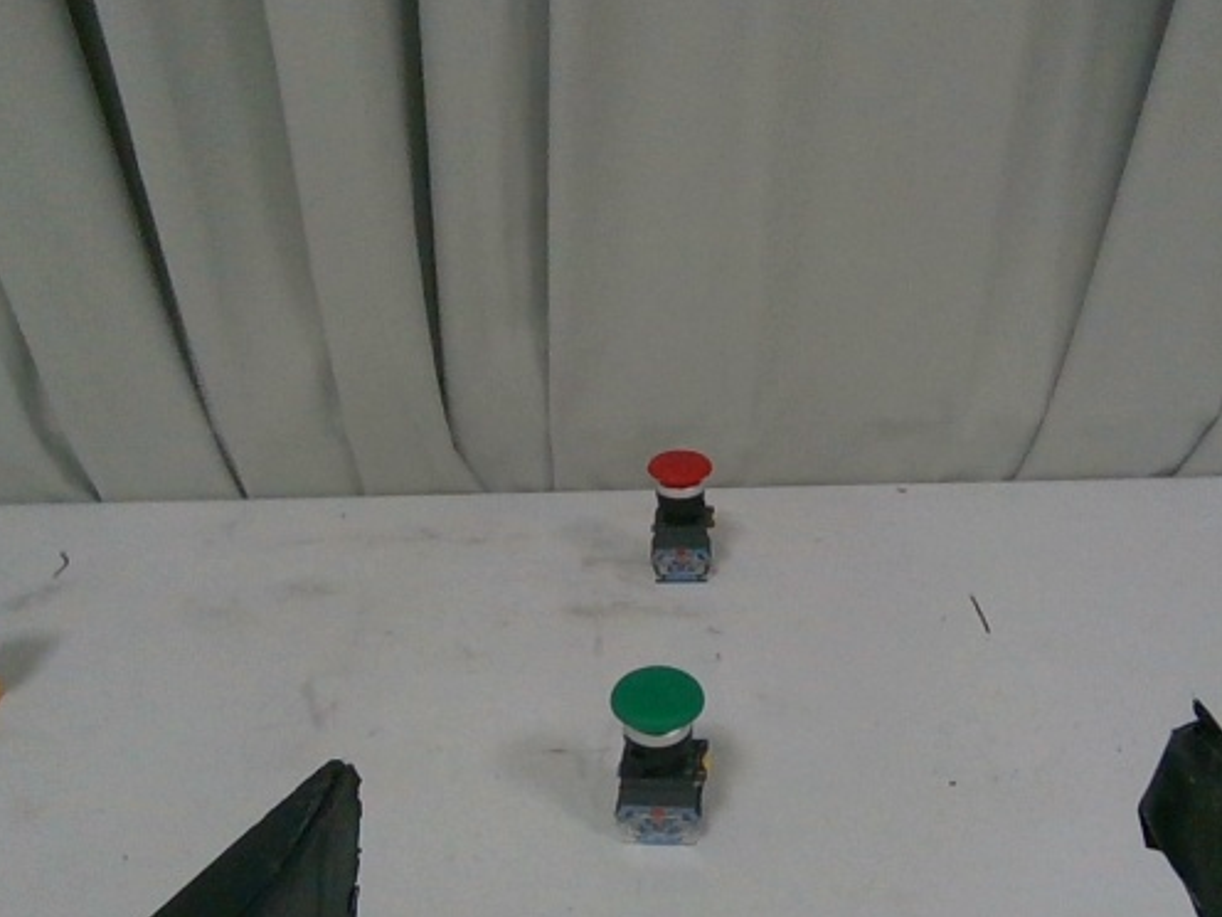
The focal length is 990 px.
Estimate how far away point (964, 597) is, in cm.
58.1
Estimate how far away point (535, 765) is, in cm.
47.2
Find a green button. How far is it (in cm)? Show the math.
Location: (659, 698)
Edges: (612, 701), (703, 701)
Size in pixels = 703 - 612 = 91 px
True size ≈ 3.6 cm
Distance = focal length × true size / size in pixels = 990 × 3.6 / 91 = 39.2 cm
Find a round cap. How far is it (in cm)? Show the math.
Location: (676, 469)
Edges: (649, 468), (710, 468)
Size in pixels = 710 - 649 = 61 px
True size ≈ 3.6 cm
Distance = focal length × true size / size in pixels = 990 × 3.6 / 61 = 58.4 cm
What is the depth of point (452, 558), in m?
0.64
